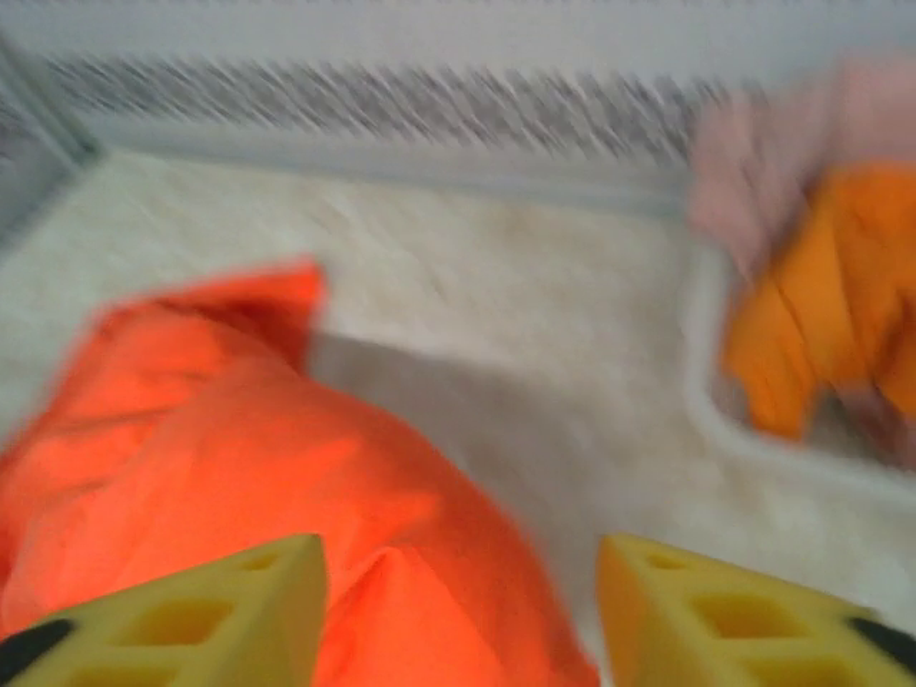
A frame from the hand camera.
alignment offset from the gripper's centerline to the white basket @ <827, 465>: right: 6.5 inches and down: 3.2 inches
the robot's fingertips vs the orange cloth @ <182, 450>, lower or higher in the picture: lower
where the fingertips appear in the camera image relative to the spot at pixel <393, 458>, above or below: below
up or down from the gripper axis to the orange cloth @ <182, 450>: down
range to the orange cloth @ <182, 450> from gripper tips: 8.4 inches
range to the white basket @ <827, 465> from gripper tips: 8.9 inches
